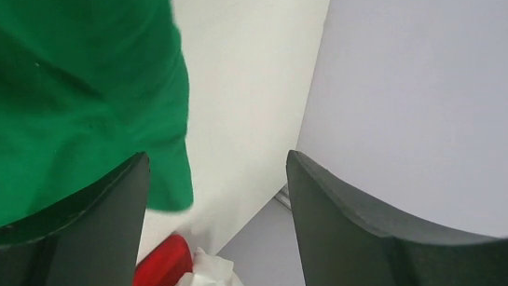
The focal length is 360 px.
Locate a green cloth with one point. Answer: (34,57)
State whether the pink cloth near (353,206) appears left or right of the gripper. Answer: not visible
